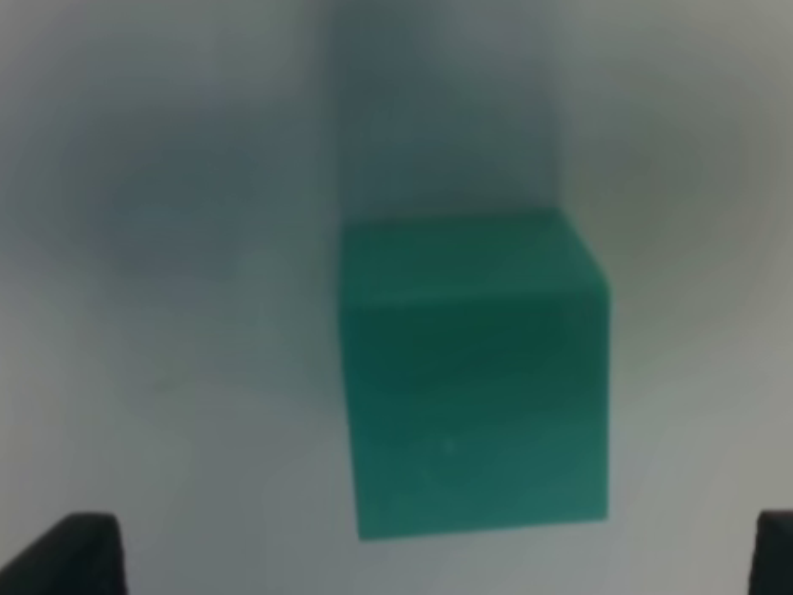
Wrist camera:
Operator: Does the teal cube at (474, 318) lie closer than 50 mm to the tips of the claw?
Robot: Yes.
